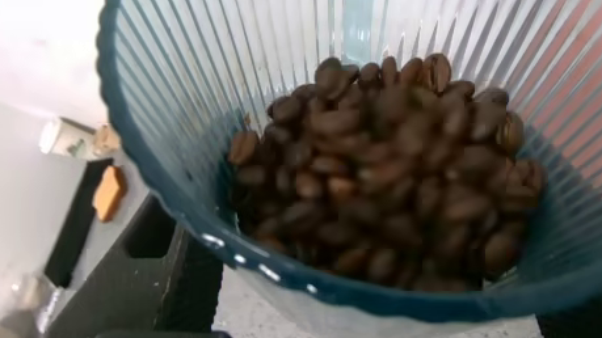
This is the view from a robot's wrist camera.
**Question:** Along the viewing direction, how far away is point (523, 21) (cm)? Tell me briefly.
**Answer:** Point (523, 21) lies at roughly 10.9 centimetres from the camera.

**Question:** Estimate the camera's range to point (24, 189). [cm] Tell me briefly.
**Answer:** The estimated depth of point (24, 189) from the camera is 111.5 centimetres.

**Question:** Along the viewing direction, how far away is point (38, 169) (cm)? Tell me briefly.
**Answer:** Looking through the camera, point (38, 169) is about 114.0 centimetres away.

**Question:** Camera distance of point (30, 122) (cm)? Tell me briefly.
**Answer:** The range from the camera to point (30, 122) is 111.6 centimetres.

